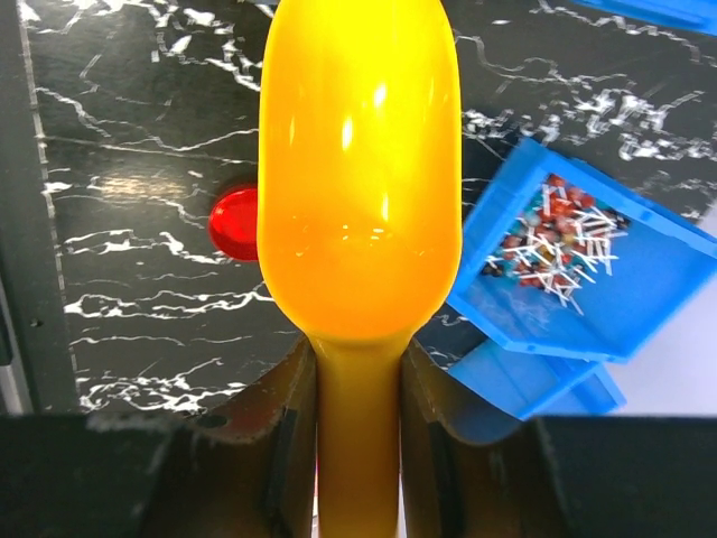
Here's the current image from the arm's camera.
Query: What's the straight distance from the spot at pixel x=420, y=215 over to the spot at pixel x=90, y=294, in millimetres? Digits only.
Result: 320
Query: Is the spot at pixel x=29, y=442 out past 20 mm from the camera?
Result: yes
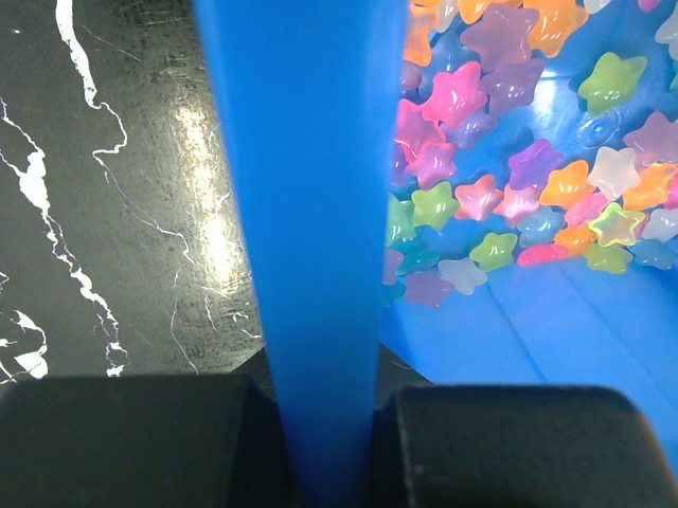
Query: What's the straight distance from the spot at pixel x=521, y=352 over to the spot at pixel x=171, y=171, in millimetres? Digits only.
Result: 175
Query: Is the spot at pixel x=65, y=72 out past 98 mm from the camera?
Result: yes
